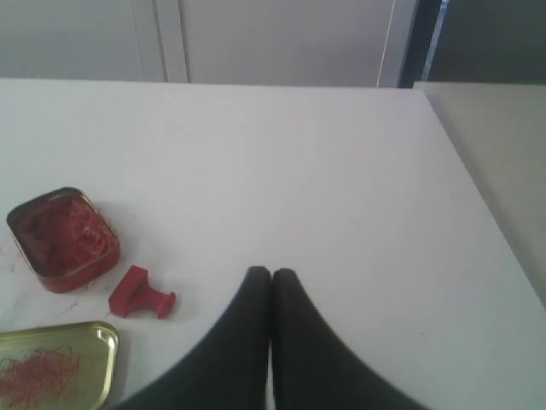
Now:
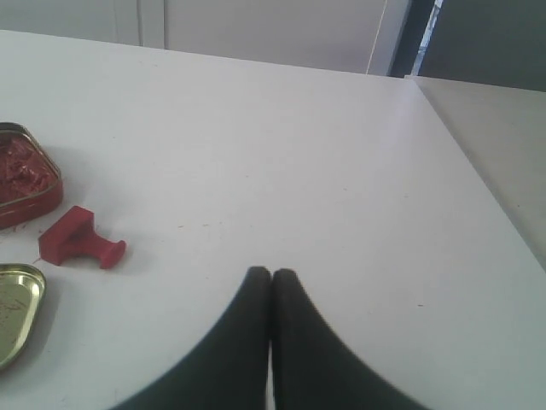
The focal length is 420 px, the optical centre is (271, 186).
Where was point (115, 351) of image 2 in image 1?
hidden
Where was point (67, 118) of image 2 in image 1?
[112, 172]
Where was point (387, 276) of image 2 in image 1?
[395, 306]
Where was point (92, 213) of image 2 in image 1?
[146, 271]
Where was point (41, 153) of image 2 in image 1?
[96, 212]
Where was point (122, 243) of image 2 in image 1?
[172, 294]
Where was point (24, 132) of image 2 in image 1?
[81, 194]
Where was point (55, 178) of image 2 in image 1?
[113, 238]
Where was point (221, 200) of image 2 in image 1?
[249, 243]
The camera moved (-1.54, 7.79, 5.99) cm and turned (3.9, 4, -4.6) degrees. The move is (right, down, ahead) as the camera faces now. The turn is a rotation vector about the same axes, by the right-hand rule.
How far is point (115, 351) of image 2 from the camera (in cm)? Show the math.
Match in image 1: hidden, so can't triangulate
Estimated depth ≈ 27.2 cm
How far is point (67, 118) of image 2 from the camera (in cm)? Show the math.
Match in image 1: (112, 172)
Lens distortion: small
Corrected for the turn = (112, 172) rotated by (-3.9, -4, 4.6) degrees = (78, 186)
Disparity in y = 186 - 118 = 68 px
Pixels from centre = 186 - 186 = 0 px
Depth = (focal length × move down - pixels from centre × move ahead) / disparity = (420 × 7.79 - 0 × 5.99) / 68 = (3271.8 - 0) / 68 = 3271.8 / 68 = 48.1 cm
